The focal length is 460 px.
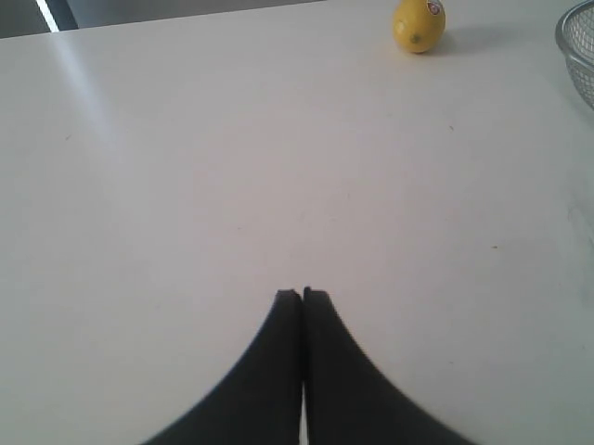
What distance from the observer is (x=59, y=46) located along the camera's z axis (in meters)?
0.67

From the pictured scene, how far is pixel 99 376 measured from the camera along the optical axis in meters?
0.25

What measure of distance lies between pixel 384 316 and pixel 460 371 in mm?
48

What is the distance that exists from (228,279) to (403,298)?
0.361ft

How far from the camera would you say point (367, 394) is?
0.234 ft

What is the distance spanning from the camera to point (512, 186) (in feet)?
1.10

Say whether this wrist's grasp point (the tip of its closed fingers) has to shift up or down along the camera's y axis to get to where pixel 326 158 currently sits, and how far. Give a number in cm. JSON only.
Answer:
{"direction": "up", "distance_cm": 6.8}

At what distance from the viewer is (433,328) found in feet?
0.83

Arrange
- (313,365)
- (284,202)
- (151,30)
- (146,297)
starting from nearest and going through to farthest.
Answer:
(313,365), (146,297), (284,202), (151,30)

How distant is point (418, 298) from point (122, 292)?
0.19 m

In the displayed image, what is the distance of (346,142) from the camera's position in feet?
1.32

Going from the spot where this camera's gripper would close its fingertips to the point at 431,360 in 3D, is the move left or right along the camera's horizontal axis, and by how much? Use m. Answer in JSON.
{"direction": "right", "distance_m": 0.069}

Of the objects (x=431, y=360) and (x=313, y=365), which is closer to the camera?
(x=313, y=365)

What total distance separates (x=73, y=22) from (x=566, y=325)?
3.255 feet

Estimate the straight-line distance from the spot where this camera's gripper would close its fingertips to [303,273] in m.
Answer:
0.17

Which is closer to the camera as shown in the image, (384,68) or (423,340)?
(423,340)

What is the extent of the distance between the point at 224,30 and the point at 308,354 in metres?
0.64

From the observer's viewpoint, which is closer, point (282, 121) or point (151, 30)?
point (282, 121)

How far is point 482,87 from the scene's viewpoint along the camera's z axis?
450 millimetres

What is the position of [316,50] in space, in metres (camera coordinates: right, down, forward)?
(0.027, -0.187, 0.566)

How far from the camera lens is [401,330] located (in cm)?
25.4

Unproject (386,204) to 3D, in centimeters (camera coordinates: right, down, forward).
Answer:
(6.7, 0.2, 33.6)

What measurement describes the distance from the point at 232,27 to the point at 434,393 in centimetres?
57.8

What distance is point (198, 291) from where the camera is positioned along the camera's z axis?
0.29 meters

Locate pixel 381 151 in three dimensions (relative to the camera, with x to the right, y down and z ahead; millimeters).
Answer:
(73, -42, 387)

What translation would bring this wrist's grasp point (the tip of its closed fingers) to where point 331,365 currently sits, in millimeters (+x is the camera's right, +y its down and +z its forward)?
(5, -3, -39)

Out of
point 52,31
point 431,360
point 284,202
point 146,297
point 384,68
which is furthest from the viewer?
point 52,31
